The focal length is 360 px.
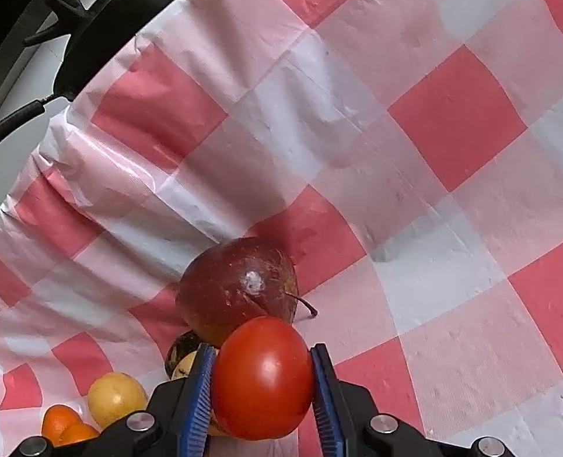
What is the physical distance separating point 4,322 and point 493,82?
1.366ft

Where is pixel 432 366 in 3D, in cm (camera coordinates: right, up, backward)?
(6.4, -5.6, -13.2)

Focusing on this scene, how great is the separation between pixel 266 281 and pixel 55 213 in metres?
0.14

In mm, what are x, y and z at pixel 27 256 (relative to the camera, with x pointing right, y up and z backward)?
(-181, -15, -210)

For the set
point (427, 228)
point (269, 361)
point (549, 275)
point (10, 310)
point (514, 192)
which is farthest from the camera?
point (10, 310)

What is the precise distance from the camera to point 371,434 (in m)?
0.07

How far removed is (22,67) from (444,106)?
921 millimetres

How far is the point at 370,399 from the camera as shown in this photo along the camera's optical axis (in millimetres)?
82

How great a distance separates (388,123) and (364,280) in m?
0.09

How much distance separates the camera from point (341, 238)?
0.20m

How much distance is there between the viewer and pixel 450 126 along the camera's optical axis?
6.40 inches

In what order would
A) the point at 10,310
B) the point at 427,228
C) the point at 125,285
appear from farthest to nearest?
the point at 10,310 > the point at 125,285 > the point at 427,228

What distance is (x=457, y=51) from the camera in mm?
147

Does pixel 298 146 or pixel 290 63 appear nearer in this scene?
pixel 290 63

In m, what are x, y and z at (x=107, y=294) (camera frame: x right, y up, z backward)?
(-0.124, -0.046, -0.233)

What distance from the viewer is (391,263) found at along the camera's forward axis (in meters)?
0.19

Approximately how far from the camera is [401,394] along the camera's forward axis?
13.2 centimetres

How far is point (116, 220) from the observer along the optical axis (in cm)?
19.4

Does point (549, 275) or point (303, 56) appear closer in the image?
point (549, 275)

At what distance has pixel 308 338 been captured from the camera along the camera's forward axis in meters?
0.19

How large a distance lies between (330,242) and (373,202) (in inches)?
1.38

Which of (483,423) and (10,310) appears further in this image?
(10,310)

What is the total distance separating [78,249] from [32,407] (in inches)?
8.53
